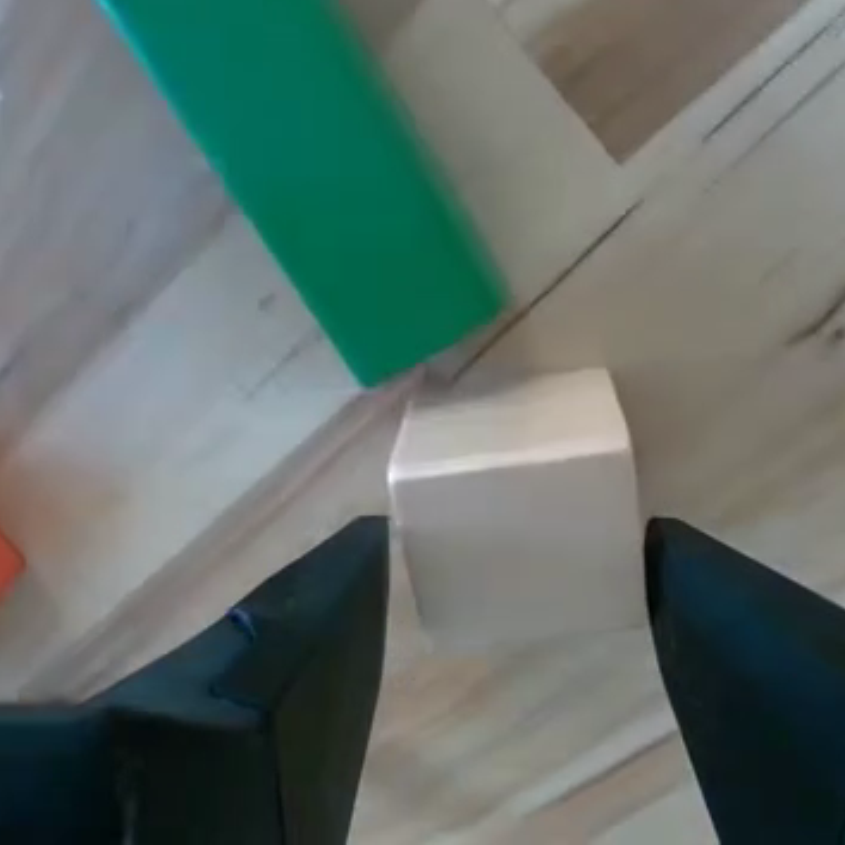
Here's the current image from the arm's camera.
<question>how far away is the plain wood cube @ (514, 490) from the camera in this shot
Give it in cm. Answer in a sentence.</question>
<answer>From where the picture was taken, the plain wood cube @ (514, 490) is about 9.8cm away.</answer>
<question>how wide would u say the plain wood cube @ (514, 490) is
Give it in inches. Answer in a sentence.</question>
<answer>Side to side, the width of the plain wood cube @ (514, 490) is about 1.2in.</answer>
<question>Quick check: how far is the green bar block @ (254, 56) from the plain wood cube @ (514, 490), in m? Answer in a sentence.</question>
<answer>The 3D distance between the green bar block @ (254, 56) and the plain wood cube @ (514, 490) comes to 0.062m.</answer>
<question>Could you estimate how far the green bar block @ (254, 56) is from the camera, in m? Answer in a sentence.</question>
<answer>Seen from the camera, the green bar block @ (254, 56) lies at a depth of 0.093m.</answer>
